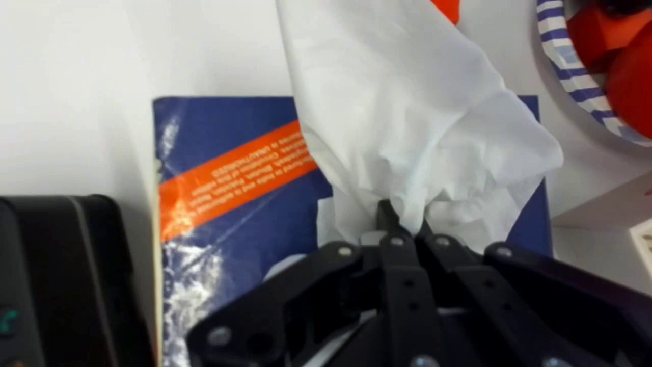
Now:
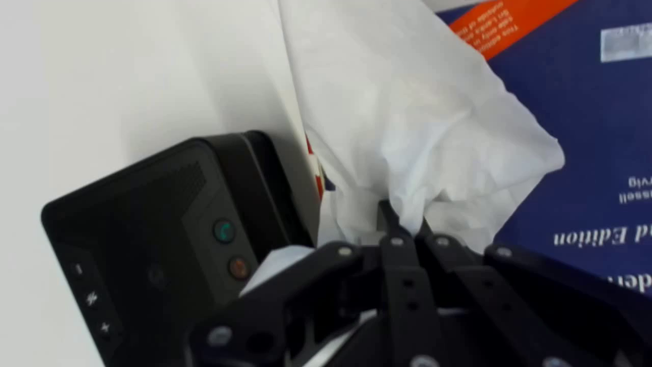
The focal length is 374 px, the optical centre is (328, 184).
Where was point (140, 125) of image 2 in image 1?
out of view
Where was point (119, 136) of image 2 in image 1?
out of view
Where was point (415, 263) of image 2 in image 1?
on the gripper
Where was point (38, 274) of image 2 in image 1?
out of view
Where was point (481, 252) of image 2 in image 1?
on the gripper
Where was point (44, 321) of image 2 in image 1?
out of view
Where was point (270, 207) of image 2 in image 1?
[91, 290]
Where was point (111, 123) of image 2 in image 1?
out of view
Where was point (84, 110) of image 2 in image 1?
out of view
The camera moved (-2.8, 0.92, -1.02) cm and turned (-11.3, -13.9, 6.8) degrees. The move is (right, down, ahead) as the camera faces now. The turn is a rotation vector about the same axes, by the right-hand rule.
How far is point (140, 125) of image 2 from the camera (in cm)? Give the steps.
Match in image 1: out of view, so can't triangulate
Estimated depth ≈ 27.1 cm
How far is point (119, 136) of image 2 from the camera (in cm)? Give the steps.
Match in image 1: out of view, so can't triangulate
Estimated depth ≈ 27.7 cm
